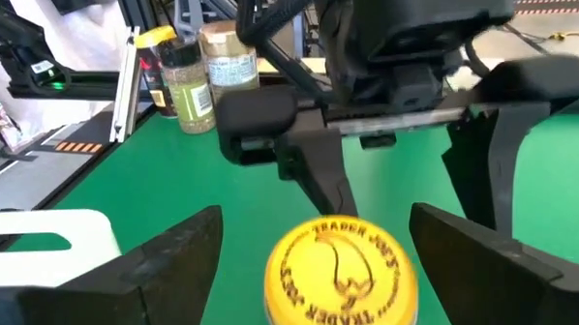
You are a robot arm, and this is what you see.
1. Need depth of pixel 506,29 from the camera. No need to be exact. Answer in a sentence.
The camera sees pixel 506,29 at a depth of 316 cm.
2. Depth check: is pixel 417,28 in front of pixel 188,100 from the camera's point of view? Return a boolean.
true
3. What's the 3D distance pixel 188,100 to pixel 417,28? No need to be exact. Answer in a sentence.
The real-world distance between pixel 188,100 and pixel 417,28 is approximately 30 cm.
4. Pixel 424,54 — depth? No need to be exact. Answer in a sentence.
From the viewpoint of this photo, pixel 424,54 is 14 cm away.
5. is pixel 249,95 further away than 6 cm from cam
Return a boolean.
true
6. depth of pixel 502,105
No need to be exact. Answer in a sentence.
Pixel 502,105 has a depth from the camera of 16 cm.
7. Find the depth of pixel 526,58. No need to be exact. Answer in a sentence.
The estimated depth of pixel 526,58 from the camera is 16 cm.
